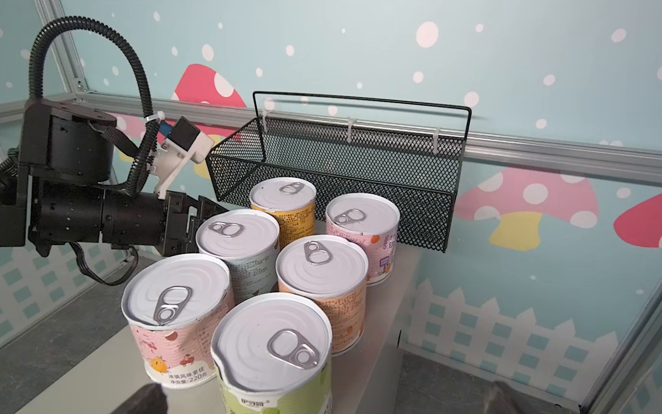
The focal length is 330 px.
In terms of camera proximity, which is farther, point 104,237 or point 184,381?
point 104,237

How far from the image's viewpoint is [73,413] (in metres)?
0.22

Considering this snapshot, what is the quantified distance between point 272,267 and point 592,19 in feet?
1.54

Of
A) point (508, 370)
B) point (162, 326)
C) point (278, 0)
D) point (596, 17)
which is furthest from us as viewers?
point (508, 370)

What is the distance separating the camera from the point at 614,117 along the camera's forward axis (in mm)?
434

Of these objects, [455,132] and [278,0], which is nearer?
[455,132]

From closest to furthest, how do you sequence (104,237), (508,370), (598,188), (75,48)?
(104,237), (598,188), (508,370), (75,48)

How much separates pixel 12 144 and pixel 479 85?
935 mm

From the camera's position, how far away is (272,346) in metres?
0.20

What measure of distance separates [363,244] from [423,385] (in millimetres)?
449

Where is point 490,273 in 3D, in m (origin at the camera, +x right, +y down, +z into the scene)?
(0.284, 0.112, 0.585)

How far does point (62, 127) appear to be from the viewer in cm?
28.5

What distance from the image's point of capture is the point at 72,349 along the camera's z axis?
2.199 ft

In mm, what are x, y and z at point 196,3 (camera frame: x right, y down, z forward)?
(-248, -349, 610)

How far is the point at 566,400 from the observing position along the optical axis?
615mm

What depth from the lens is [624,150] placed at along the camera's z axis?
16.91 inches

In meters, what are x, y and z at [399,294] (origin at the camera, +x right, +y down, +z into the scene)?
(0.068, 0.082, 0.320)

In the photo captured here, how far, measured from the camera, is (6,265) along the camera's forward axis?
72.2cm

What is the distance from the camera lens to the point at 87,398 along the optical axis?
0.744 ft

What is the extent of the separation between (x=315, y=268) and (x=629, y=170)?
0.43 metres

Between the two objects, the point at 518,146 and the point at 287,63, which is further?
the point at 287,63

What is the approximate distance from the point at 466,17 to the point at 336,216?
0.34m

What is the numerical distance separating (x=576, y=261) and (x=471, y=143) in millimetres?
252
